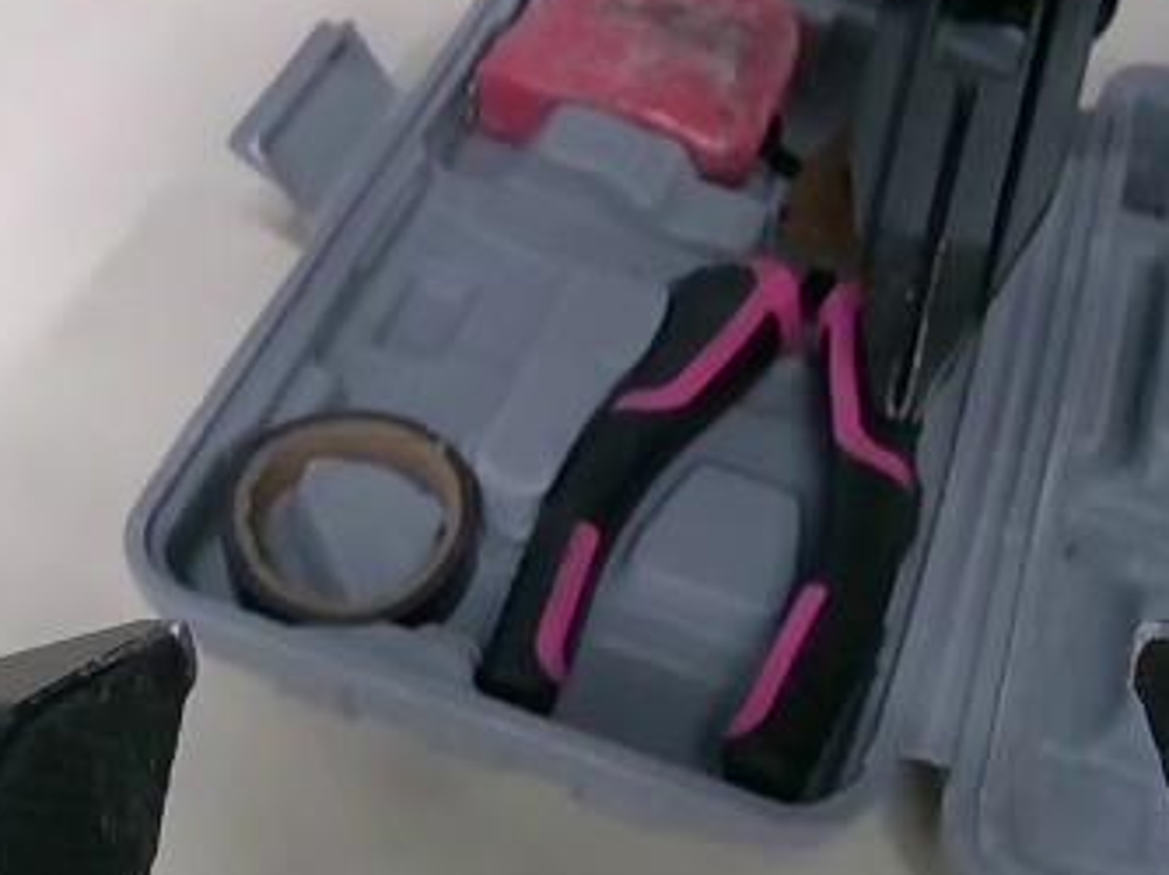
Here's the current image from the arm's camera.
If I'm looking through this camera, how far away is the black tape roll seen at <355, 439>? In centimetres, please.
approximately 23.3 centimetres
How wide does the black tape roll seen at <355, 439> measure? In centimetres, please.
approximately 4.0 centimetres
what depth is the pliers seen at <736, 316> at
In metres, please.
approximately 0.244 metres
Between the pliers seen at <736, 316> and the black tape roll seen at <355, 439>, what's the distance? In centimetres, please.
approximately 7.1 centimetres
